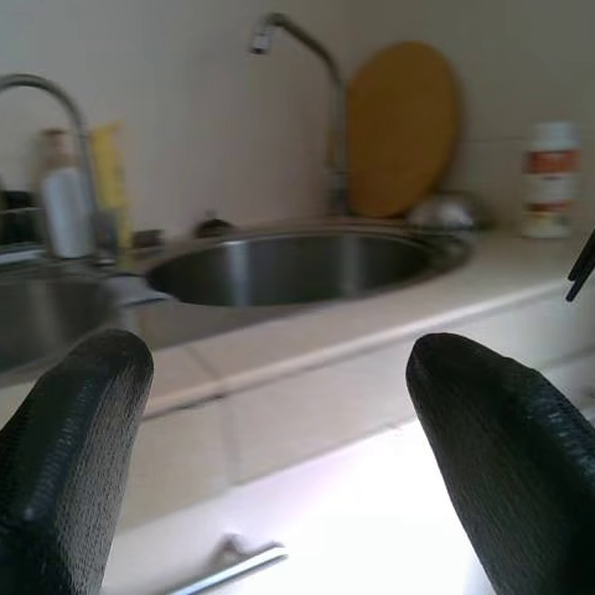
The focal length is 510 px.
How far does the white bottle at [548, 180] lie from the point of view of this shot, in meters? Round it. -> ~0.59 m
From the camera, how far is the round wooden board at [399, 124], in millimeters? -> ~796 mm
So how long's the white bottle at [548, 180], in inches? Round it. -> ~5 in
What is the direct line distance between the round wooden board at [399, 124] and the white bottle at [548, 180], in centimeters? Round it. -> ~27 cm
